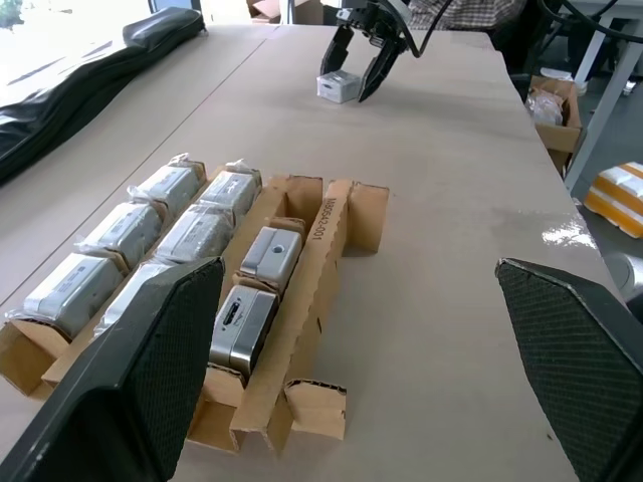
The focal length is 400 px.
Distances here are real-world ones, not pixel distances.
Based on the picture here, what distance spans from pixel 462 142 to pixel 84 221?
1.124 ft

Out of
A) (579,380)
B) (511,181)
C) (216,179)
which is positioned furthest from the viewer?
(511,181)

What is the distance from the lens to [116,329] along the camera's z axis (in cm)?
6.6

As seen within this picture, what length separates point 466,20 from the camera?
74.6 cm

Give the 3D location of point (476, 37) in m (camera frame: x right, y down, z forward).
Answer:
(0.283, -0.379, 0.716)

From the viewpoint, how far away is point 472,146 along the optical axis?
1.258 ft

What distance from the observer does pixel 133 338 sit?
0.207 feet

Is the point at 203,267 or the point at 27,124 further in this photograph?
the point at 27,124

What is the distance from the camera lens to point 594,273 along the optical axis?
0.254 meters

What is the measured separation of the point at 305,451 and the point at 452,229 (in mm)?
184

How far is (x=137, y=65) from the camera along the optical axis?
0.527 metres

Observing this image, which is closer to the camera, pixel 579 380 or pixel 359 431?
pixel 579 380

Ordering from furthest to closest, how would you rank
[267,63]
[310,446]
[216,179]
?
[267,63], [216,179], [310,446]

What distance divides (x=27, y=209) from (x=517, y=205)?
0.391m

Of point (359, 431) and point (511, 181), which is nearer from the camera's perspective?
point (359, 431)

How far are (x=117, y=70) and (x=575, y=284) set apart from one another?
567 mm

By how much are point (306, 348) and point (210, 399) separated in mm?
50

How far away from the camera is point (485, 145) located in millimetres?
385

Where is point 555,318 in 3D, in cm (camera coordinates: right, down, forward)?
(4.6, 1.5, 7.7)

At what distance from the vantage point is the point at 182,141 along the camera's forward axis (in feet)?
1.279

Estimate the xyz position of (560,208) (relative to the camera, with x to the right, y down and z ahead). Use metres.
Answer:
(0.186, -0.028, 0.307)

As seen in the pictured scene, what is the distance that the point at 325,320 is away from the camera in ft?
0.728
